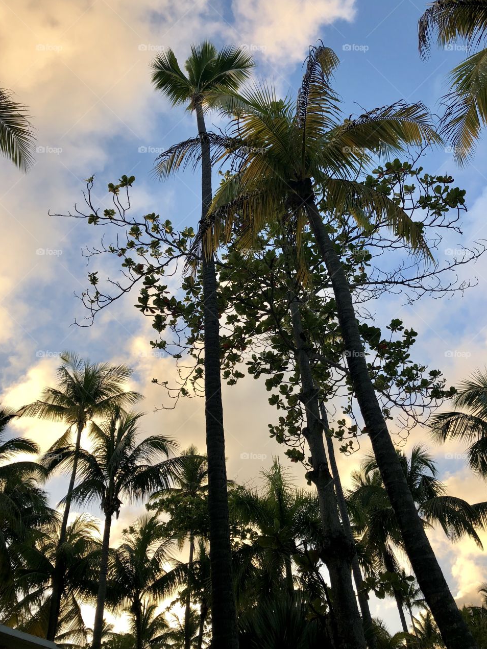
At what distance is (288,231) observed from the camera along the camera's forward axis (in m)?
9.11

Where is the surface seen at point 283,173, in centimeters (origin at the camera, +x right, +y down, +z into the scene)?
(66, -250, 780)

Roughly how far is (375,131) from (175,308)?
14.6 ft

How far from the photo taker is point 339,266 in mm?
6890

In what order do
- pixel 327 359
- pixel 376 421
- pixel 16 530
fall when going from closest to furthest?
1. pixel 376 421
2. pixel 327 359
3. pixel 16 530

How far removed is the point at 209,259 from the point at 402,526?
533 cm

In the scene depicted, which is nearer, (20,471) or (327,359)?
(327,359)

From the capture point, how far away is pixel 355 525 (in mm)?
22538

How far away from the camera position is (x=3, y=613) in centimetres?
2101

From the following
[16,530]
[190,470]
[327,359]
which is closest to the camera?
[327,359]

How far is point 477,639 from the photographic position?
17.4 metres

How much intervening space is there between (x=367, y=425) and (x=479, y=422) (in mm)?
16193

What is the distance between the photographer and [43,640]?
6.16 meters

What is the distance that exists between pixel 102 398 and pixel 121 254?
16.5 meters

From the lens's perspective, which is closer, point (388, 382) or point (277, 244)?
point (388, 382)

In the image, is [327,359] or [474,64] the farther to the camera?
[474,64]

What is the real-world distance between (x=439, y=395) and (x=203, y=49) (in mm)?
11401

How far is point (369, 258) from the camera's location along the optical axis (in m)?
8.94

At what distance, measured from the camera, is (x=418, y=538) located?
4685 millimetres

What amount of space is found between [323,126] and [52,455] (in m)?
17.2

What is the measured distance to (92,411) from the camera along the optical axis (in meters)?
22.5

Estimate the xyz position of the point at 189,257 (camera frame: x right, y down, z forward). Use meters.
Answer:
(-0.95, -1.18, 8.28)

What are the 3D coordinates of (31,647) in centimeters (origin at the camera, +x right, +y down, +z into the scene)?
(-270, 410, 600)
